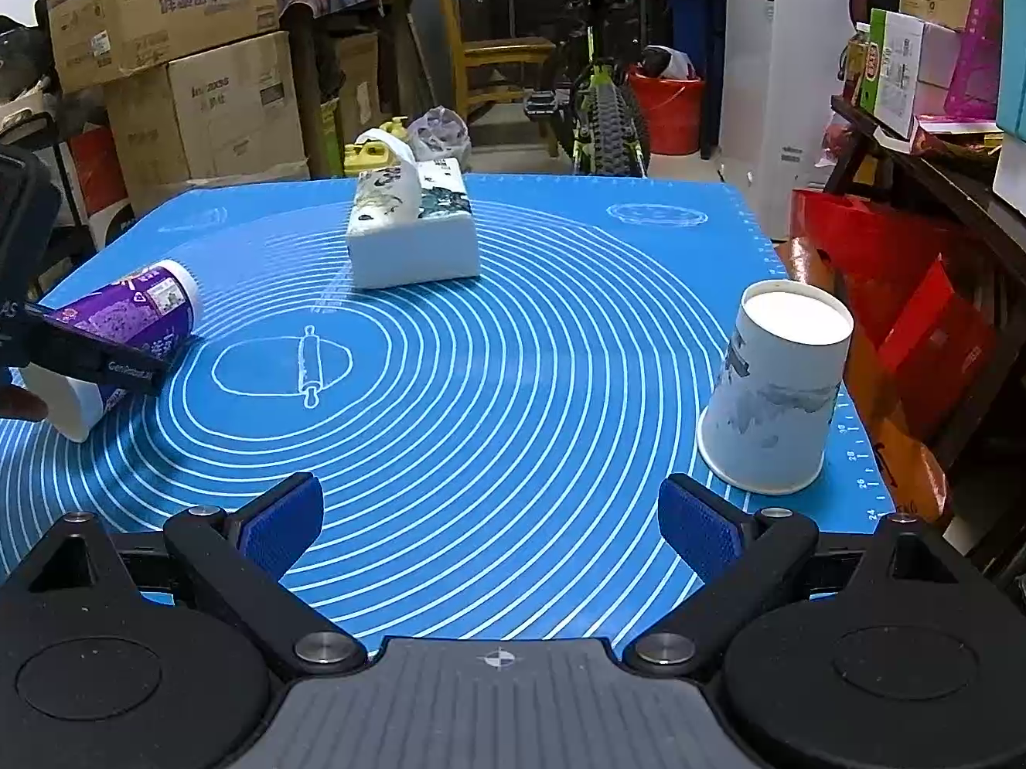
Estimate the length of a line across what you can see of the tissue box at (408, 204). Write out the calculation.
Actual size ≈ 8.3 cm
Endpoints: (351, 212), (467, 197)
Size in the image = √((467 − 351)² + (212 − 197)²) = 117 px
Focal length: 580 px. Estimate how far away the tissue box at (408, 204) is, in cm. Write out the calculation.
Distance from the camera = focal length × actual size ÷ size in the image = 580 × 8.3 ÷ 117 = 41.1 cm
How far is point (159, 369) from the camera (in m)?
0.245
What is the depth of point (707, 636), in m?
0.059
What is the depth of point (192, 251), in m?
0.498
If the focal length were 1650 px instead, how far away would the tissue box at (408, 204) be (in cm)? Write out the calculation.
Distance from the camera = focal length × actual size ÷ size in the image = 1650 × 8.3 ÷ 117 = 117.1 cm
